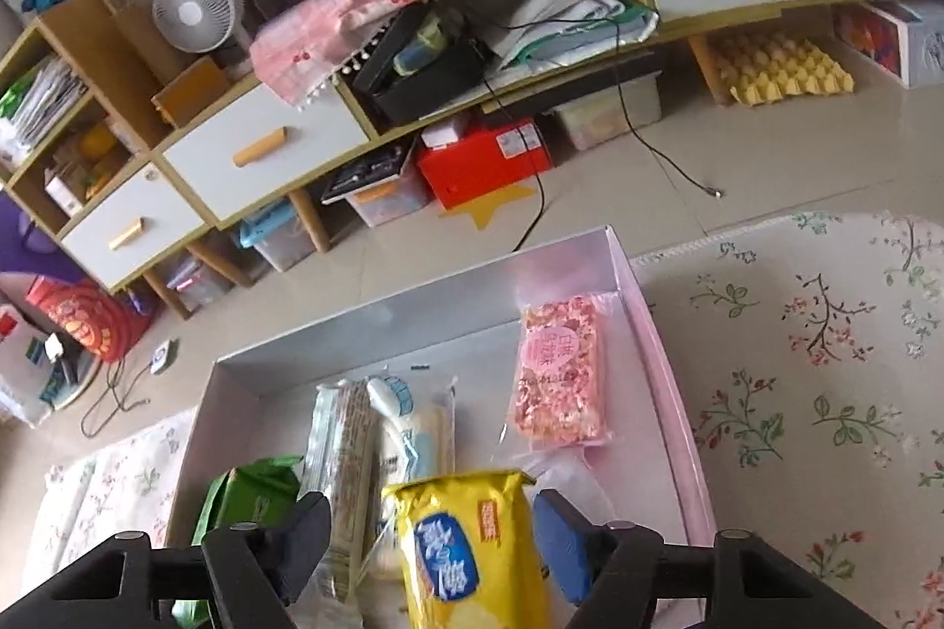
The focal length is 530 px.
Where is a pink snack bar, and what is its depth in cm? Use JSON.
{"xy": [558, 389], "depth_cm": 21.4}
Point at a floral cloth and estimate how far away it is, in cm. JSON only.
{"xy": [831, 349], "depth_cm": 19.2}
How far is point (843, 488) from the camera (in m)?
0.159
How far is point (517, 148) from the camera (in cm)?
87.0
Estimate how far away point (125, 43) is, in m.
0.773
